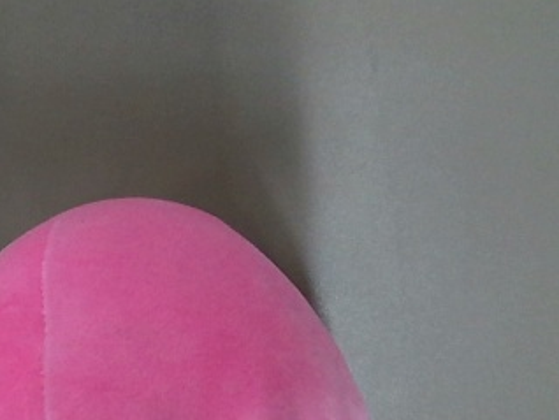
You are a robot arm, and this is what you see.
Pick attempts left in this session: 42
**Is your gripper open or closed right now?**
Can't tell, it's not in view

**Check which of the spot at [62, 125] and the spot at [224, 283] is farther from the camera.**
spot at [62, 125]

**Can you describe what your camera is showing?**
A rounded, soft-looking pink object with a seam sits in front of a plain grey surface with a shadow on it.

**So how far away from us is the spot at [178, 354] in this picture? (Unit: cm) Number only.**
16.6

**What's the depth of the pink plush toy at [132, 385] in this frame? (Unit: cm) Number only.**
15.7

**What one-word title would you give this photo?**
Plush

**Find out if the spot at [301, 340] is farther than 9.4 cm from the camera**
yes

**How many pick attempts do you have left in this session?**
42 pick attempts

